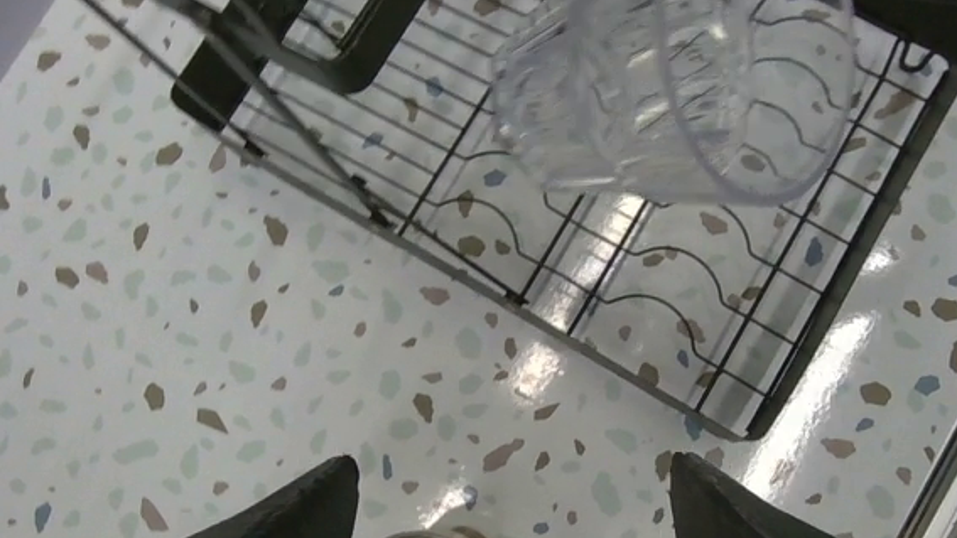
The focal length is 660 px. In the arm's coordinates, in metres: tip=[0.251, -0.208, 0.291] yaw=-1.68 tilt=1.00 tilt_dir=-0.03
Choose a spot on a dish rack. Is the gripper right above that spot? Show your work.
Dish rack: pixel (331, 63)
Spot straight below the gripper: (580, 462)
Gap right in the picture ≈ -0.061 m
Gap up in the picture ≈ 0.118 m
Picture right, in the arm's axes = (cos(yaw), sin(yaw)) = (cos(-1.68), sin(-1.68)) = (-0.109, -0.994)
Picture up, in the arm's axes = (-sin(yaw), cos(yaw)) = (0.994, -0.109)
Move = gap right × picture right + gap up × picture up = -0.061 × (-0.109, -0.994) + 0.118 × (0.994, -0.109) = (0.124, 0.048) m
New position = tip + move = (0.251, -0.208) + (0.124, 0.048) = (0.375, -0.160) m
Length of the move = √(0.124² + 0.048²) = 0.133 m
Lined up (within 0.02 m)? 0.133 ≥ 0.02, so no
